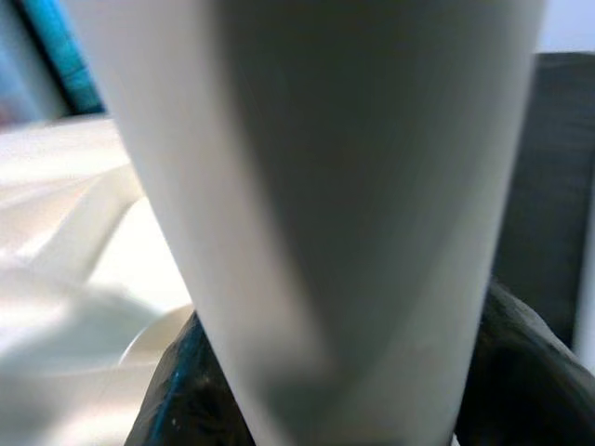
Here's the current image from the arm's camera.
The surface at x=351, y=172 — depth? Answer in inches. Estimated at 1.7 in.
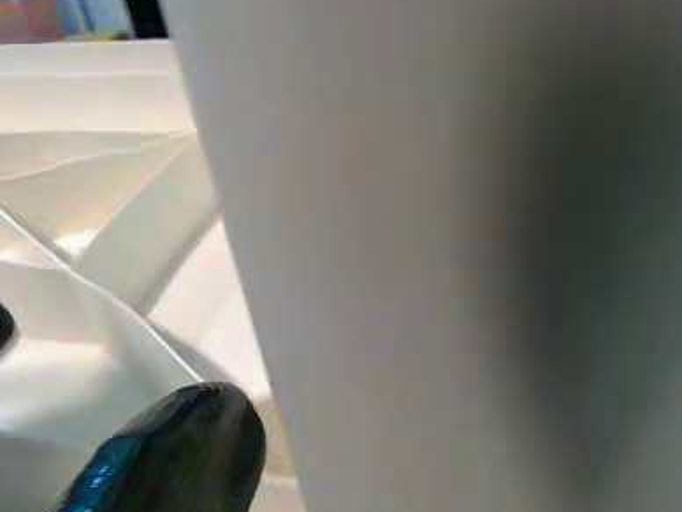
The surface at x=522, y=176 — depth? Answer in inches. Estimated at 1.7 in.
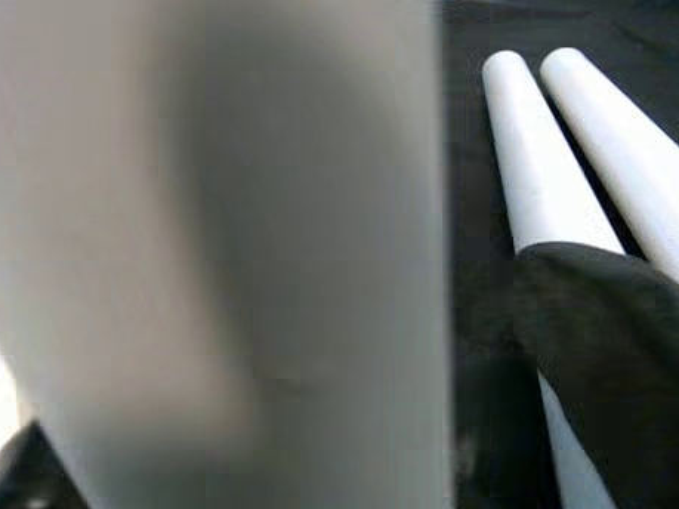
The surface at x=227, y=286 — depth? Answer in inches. Estimated at 3.8 in.
